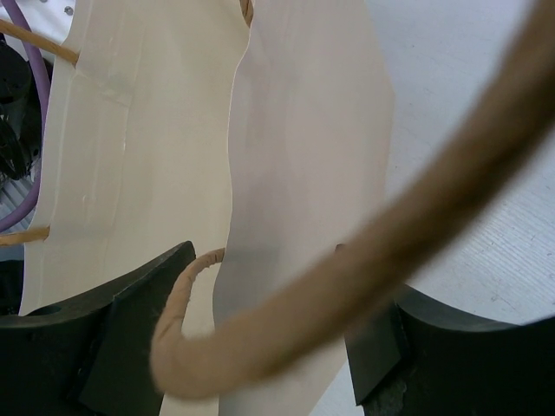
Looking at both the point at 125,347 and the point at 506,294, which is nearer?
the point at 125,347

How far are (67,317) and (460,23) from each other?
43.0 centimetres

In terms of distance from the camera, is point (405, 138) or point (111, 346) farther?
point (405, 138)

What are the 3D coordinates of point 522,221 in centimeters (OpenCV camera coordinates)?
(23.4, 0.8, 32.1)

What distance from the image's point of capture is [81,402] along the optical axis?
70 mm

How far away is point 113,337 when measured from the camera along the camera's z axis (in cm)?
7.8

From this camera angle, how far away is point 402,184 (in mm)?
370

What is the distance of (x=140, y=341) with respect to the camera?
0.095 meters

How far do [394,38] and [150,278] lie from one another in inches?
15.44

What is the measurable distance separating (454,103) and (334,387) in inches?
13.38

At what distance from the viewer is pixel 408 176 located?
368 millimetres

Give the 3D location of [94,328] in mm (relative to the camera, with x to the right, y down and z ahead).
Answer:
(-38, 24, 70)

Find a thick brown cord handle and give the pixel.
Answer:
[408, 235]

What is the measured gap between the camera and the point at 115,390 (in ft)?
0.263

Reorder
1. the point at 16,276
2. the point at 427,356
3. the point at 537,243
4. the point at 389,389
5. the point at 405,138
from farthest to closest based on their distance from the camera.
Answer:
the point at 16,276
the point at 405,138
the point at 537,243
the point at 389,389
the point at 427,356

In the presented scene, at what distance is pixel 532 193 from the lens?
31.9 cm

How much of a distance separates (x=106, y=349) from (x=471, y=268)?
35.1 cm

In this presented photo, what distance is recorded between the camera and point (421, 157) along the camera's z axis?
36.3cm
